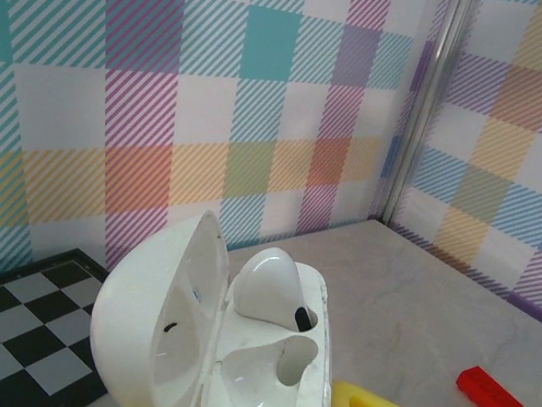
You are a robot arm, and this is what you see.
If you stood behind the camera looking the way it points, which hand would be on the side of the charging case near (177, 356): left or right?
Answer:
Left.
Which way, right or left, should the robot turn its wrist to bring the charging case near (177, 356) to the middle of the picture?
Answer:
Left.
